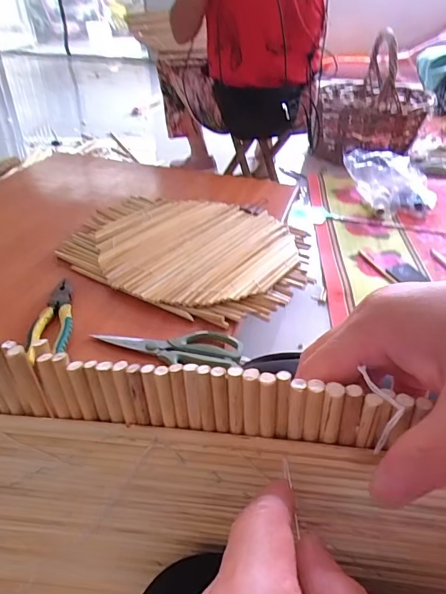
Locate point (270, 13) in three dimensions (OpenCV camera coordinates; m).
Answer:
(0.107, -0.640, 0.932)

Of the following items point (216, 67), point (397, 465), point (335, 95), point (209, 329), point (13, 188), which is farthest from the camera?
point (335, 95)

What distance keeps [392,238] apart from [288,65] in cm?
57.5

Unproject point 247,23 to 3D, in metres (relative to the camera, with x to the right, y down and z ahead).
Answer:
(0.058, -0.650, 0.981)

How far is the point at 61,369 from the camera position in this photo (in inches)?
7.40

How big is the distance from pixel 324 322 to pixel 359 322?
88.7 centimetres

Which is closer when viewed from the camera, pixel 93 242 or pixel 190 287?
pixel 190 287

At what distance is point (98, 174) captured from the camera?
0.970 meters

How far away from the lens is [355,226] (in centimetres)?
129.3

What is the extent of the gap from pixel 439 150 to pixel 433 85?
1.735 feet

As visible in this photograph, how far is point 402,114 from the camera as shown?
150.9 centimetres

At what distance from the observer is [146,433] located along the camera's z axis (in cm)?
19.8

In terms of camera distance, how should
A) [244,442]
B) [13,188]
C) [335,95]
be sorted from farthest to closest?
[335,95] > [13,188] > [244,442]

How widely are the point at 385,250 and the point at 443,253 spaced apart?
0.507 feet

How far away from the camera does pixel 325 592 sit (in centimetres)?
13.1

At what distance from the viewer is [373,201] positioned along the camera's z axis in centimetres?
134.3

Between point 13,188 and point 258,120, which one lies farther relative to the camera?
point 258,120

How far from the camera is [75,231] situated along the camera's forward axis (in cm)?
76.6

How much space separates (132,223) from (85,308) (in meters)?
0.227

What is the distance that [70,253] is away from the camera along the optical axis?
28.16 inches

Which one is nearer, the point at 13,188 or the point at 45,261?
the point at 45,261

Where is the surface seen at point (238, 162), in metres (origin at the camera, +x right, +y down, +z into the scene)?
(0.053, -0.466, 1.425)

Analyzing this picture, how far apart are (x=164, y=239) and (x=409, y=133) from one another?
1271 mm
